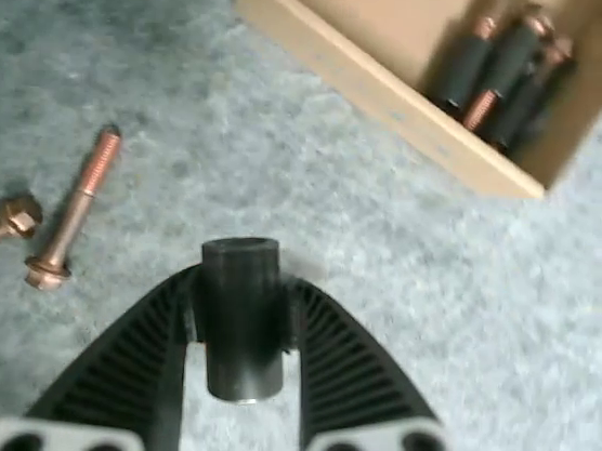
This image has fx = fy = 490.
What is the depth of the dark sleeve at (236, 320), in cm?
11.1
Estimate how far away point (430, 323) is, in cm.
25.2
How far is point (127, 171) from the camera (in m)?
0.225
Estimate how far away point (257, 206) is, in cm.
23.5
